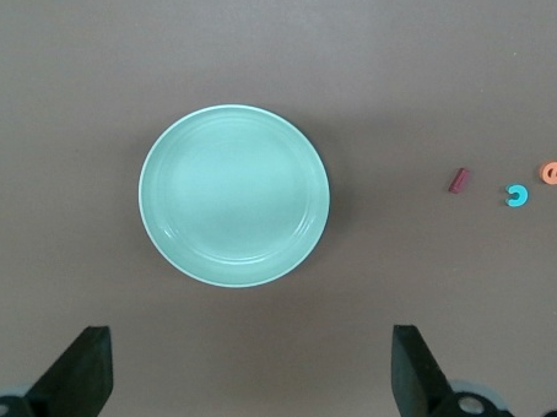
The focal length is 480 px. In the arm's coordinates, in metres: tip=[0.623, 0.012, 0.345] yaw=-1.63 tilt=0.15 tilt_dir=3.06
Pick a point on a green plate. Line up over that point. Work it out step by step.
Green plate: at (233, 198)
Going straight down, the gripper lands at: (274, 138)
Offset right in the picture ≈ -0.045 m
Offset up in the picture ≈ -0.064 m
Picture right, in the arm's axes = (cos(yaw), sin(yaw)) = (cos(-1.63), sin(-1.63)) = (-0.059, -0.998)
Picture up, in the arm's axes = (-sin(yaw), cos(yaw)) = (0.998, -0.059)
Move = offset right × picture right + offset up × picture up = -0.045 × (-0.059, -0.998) + (-0.064) × (0.998, -0.059) = (-0.061, 0.049) m
Goal = tip + move = (0.623, 0.012) + (-0.061, 0.049) = (0.562, 0.061) m
Length of the move = √((-0.061)² + 0.049²) = 0.078 m
Lined up before the move (within 0.02 m)? 0.078 ≥ 0.02, so no
